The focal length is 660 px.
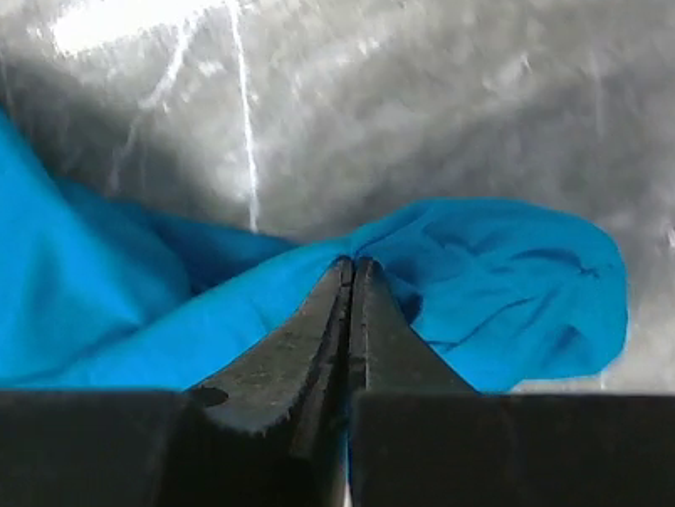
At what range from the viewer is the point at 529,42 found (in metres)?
0.205

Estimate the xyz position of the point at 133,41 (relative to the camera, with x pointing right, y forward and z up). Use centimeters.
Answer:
(-7.4, 23.7, 7.7)

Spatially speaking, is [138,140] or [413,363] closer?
[413,363]

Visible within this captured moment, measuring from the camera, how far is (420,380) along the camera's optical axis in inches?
3.26

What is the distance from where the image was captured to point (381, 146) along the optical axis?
0.768 ft

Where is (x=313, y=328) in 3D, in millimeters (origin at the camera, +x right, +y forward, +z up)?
(-4, 104, -11)

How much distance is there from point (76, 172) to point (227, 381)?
21.3 centimetres

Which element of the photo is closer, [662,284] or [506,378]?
[506,378]

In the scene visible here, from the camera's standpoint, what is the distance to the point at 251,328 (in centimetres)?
21.4

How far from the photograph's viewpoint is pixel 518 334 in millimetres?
185

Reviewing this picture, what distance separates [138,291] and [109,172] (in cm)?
5.4

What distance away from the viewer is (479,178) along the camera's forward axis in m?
0.232

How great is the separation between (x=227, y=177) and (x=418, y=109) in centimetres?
7.9

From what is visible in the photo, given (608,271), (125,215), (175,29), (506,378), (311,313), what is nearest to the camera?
(311,313)

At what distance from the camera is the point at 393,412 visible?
0.034m

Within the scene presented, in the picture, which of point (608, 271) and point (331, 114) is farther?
point (331, 114)

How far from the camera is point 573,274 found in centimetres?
17.4

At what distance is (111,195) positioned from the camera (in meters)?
0.271

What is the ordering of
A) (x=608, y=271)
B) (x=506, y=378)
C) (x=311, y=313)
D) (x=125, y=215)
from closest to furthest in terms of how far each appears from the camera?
(x=311, y=313)
(x=608, y=271)
(x=506, y=378)
(x=125, y=215)

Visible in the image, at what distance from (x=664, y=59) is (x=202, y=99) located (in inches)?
6.27

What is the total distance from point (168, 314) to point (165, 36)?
0.323ft

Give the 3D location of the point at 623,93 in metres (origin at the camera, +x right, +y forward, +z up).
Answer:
(0.093, 0.205, 0.052)

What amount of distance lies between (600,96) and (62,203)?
0.187m
